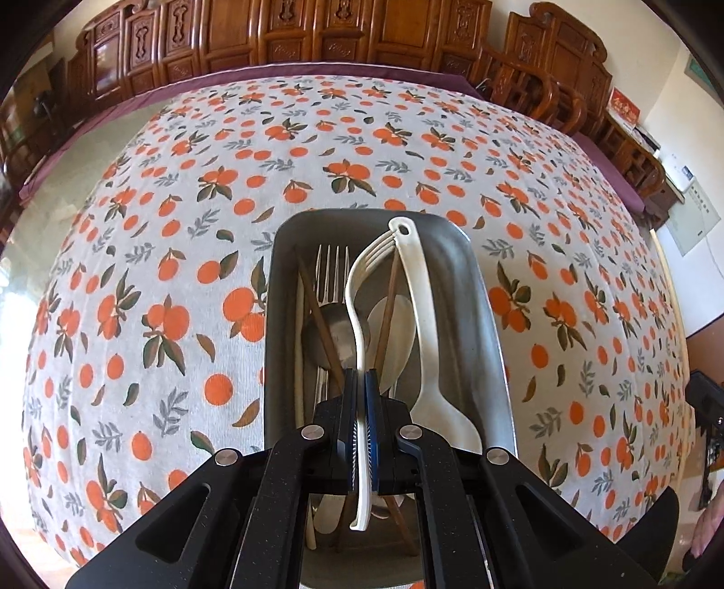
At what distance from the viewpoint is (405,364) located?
169 millimetres

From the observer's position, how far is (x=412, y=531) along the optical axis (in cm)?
13.3

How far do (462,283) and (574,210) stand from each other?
0.31m

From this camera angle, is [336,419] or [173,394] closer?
[336,419]

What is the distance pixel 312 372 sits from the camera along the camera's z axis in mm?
171

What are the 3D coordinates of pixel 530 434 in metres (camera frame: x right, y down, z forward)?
(0.128, 0.096, 0.167)

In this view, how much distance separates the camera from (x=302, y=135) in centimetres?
28.9

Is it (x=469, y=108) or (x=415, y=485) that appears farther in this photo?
(x=469, y=108)

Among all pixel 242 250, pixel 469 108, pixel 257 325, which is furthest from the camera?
pixel 469 108

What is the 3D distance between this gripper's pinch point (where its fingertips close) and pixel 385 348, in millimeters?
35

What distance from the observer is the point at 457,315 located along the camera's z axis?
187mm

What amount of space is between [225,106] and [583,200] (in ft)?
2.01

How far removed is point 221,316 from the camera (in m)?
0.18

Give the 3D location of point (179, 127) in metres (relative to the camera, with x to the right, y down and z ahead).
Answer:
(-0.288, -0.286, 0.298)

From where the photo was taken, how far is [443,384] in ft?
0.58

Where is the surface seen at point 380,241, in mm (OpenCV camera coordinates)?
(10, -38, 154)

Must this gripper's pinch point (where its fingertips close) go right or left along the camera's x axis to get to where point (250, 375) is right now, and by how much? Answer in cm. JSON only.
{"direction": "left", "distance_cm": 7.2}

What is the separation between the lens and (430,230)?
180 mm

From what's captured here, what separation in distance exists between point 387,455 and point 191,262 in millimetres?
210

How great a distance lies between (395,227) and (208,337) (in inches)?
5.73

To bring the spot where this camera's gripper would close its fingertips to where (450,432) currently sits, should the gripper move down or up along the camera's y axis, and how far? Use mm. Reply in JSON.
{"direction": "down", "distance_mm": 36}

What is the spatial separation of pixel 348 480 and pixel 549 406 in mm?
195

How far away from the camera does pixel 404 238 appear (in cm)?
15.3

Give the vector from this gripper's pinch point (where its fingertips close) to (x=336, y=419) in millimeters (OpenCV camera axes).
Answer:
(-8, 3, -41)

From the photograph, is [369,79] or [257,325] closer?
[257,325]

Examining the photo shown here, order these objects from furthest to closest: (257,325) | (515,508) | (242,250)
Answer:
(242,250)
(257,325)
(515,508)

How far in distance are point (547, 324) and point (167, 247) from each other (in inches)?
13.78
